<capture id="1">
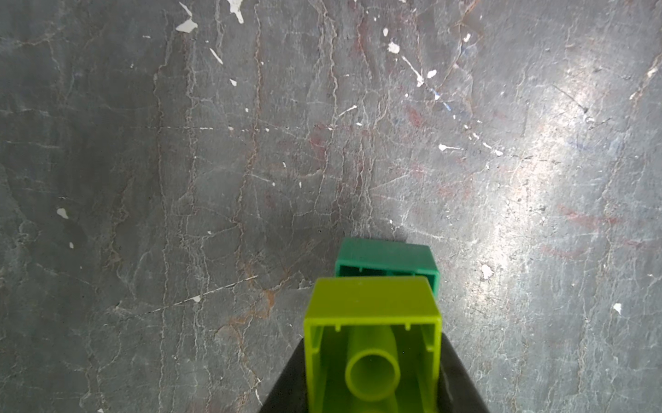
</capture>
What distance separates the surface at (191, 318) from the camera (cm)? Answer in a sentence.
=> It's 18.3 cm away.
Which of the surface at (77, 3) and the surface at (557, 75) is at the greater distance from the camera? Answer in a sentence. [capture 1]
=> The surface at (77, 3) is the farther one.
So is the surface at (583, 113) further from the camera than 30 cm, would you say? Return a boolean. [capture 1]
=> false
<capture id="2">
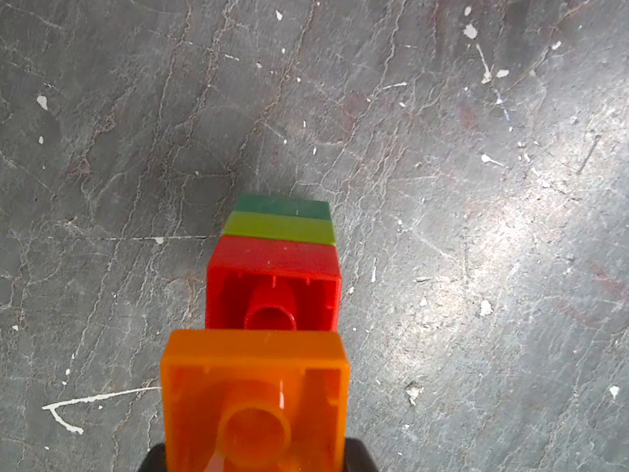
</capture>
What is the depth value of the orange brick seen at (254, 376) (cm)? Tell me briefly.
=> About 7.7 cm.
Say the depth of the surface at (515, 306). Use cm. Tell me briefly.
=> 22.2 cm from the camera.
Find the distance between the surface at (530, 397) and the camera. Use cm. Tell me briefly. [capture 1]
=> About 16.5 cm.
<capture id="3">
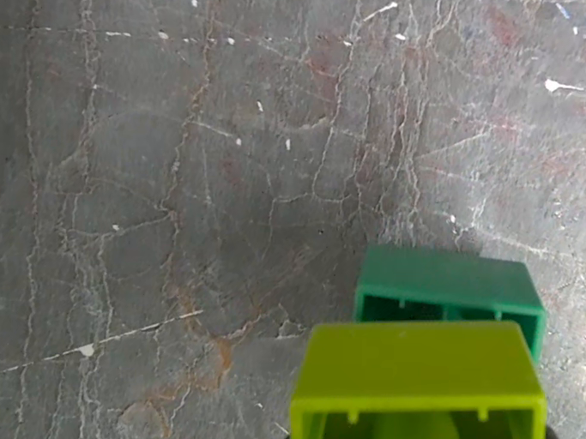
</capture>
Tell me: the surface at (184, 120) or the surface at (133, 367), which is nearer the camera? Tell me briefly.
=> Going with the surface at (184, 120).
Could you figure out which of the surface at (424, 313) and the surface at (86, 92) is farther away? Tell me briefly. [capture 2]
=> The surface at (424, 313), by depth.
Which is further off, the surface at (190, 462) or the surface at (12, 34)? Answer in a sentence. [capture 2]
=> The surface at (12, 34) is the farther one.
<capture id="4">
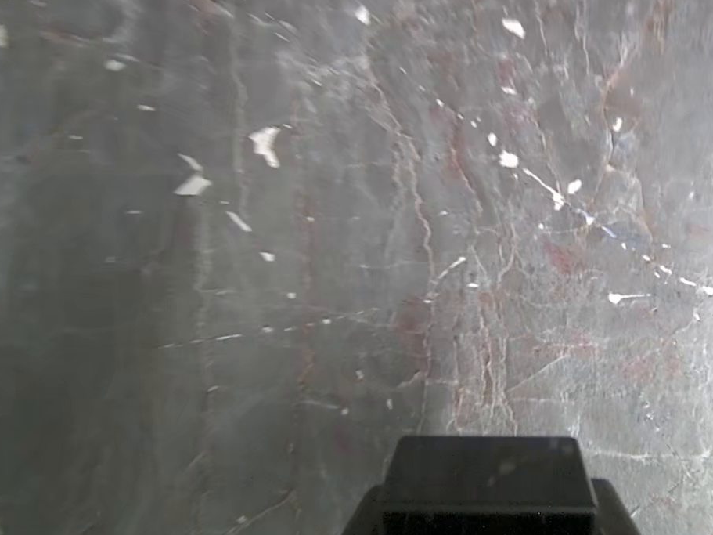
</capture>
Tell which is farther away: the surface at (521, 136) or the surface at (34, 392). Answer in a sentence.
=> I'd go with the surface at (34, 392).
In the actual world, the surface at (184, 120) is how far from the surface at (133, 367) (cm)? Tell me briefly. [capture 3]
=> ~7.0 cm
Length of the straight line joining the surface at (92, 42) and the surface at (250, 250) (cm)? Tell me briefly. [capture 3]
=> 6.5 cm
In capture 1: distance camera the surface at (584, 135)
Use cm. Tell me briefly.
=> Looks like 12.6 cm.
